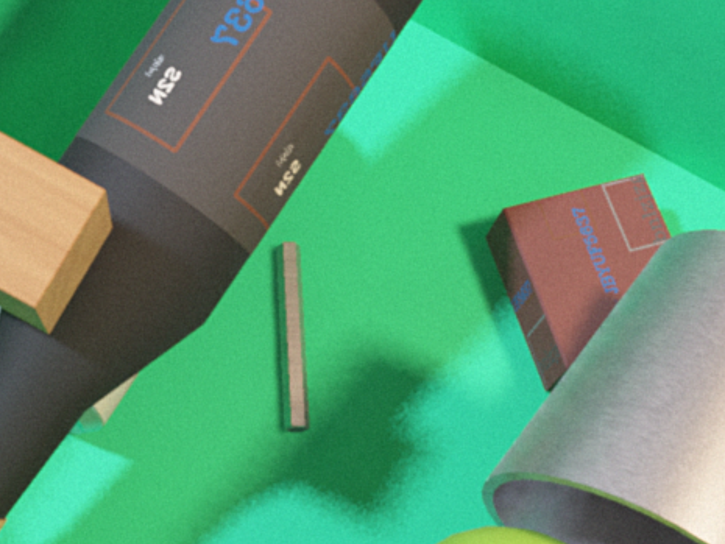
Distance (the point at (178,197), the box at (574,264)):
0.162 m
camera-to-cup at (696,437) distance:
0.296 m
the bottle at (184,181) camera depth:
0.346 m
measured depth of the box at (574,264):
0.454 m
closer to viewer the point at (379,156) vs the point at (38,276):
The point at (38,276)
